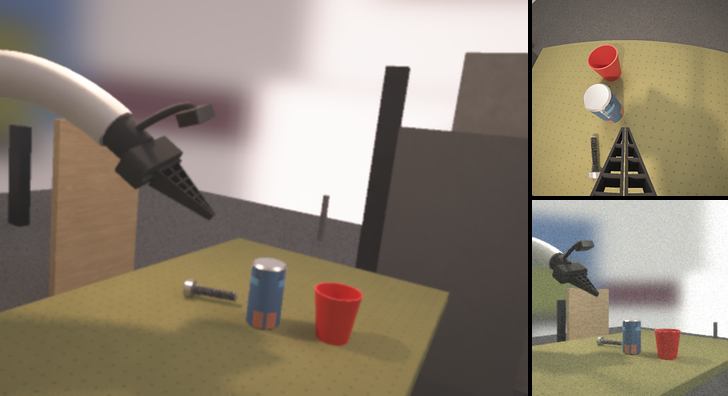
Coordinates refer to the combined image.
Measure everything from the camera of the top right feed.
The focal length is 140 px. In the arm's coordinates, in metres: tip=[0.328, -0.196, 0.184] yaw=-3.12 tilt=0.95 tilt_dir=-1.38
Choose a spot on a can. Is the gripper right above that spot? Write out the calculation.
Can: pixel (603, 103)
Spot straight below the gripper: (642, 143)
Error right in the picture ≈ -0.066 m
Error up in the picture ≈ 0.070 m
Picture right, in the arm's axes = (cos(yaw), sin(yaw)) = (cos(-3.12), sin(-3.12)) = (-1.000, -0.022)
Picture up, in the arm's axes = (-sin(yaw), cos(yaw)) = (0.022, -1.000)
Move = error right × picture right + error up × picture up = -0.066 × (-1.000, -0.022) + 0.070 × (0.022, -1.000) = (0.068, -0.069) m
Target = tip + move = (0.328, -0.196) + (0.068, -0.069) = (0.396, -0.265) m
Length of the move = √(0.068² + (-0.069)²) = 0.097 m
Lined up (within 0.02 m)? 0.097 ≥ 0.02, so no
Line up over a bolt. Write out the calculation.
Bolt: pixel (594, 159)
Spot straight below the gripper: (642, 143)
Error right in the picture ≈ -0.123 m
Error up in the picture ≈ -0.046 m
Picture right, in the arm's axes = (cos(yaw), sin(yaw)) = (cos(-3.12), sin(-3.12)) = (-1.000, -0.022)
Picture up, in the arm's axes = (-sin(yaw), cos(yaw)) = (0.022, -1.000)
Move = error right × picture right + error up × picture up = -0.123 × (-1.000, -0.022) + (-0.046) × (0.022, -1.000) = (0.122, 0.049) m
Target = tip + move = (0.328, -0.196) + (0.122, 0.049) = (0.450, -0.147) m
Length of the move = √(0.122² + 0.049²) = 0.131 m
Lined up before moving (within 0.02 m)? 0.131 ≥ 0.02, so no
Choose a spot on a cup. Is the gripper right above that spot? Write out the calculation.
Cup: pixel (604, 59)
Spot straight below the gripper: (642, 143)
Error right in the picture ≈ -0.113 m
Error up in the picture ≈ 0.250 m
Picture right, in the arm's axes = (cos(yaw), sin(yaw)) = (cos(-3.12), sin(-3.12)) = (-1.000, -0.022)
Picture up, in the arm's axes = (-sin(yaw), cos(yaw)) = (0.022, -1.000)
Move = error right × picture right + error up × picture up = -0.113 × (-1.000, -0.022) + 0.250 × (0.022, -1.000) = (0.119, -0.248) m
Target = tip + move = (0.328, -0.196) + (0.119, -0.248) = (0.447, -0.444) m
Length of the move = √(0.119² + (-0.248)²) = 0.275 m
Lined up (within 0.02 m)? 0.275 ≥ 0.02, so no
